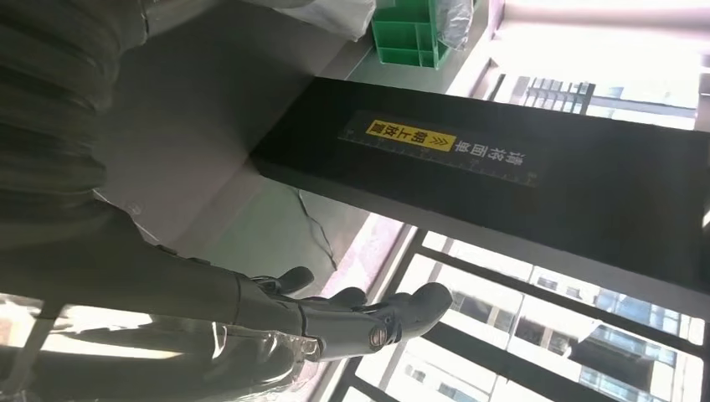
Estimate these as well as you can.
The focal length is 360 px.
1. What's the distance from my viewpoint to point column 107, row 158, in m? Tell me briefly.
From the viewpoint of this photo, point column 107, row 158 is 0.269 m away.
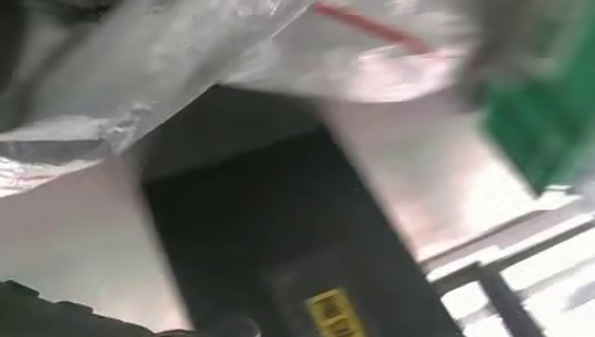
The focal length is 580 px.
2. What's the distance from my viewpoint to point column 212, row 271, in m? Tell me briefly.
From the viewpoint of this photo, point column 212, row 271 is 0.341 m away.
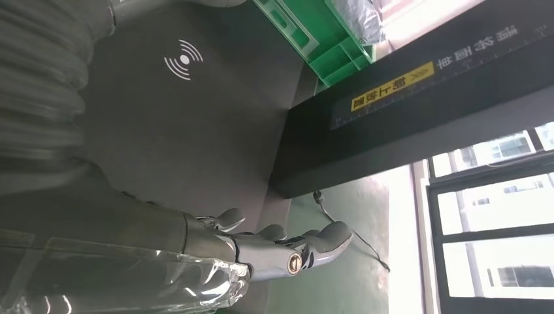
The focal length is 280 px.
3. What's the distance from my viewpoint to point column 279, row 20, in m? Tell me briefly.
From the viewpoint of this photo, point column 279, row 20 is 0.502 m away.
